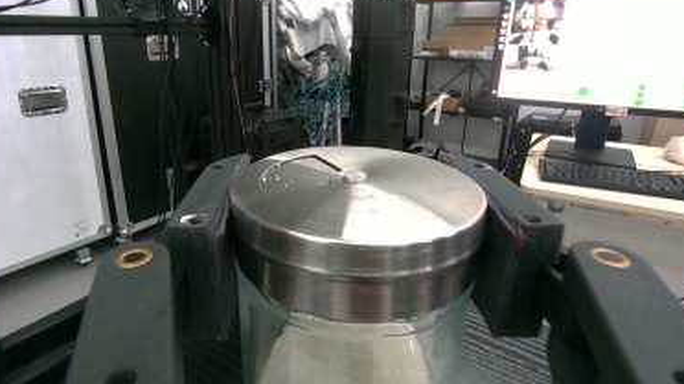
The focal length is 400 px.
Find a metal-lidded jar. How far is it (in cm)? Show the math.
Position in the image: (357, 219)
Endpoints: (238, 265), (471, 265)
Apparent size = 471 - 238 = 233 px
True size ≈ 4.4 cm
Depth = focal length · true size / apparent size = 400 · 4.4 / 233 = 7.6 cm
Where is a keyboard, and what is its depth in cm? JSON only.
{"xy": [661, 184], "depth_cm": 95.7}
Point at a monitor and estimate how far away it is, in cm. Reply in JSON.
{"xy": [594, 52], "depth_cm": 109.0}
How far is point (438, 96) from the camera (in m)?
2.836
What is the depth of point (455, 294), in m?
0.073
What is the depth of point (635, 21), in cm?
102.6
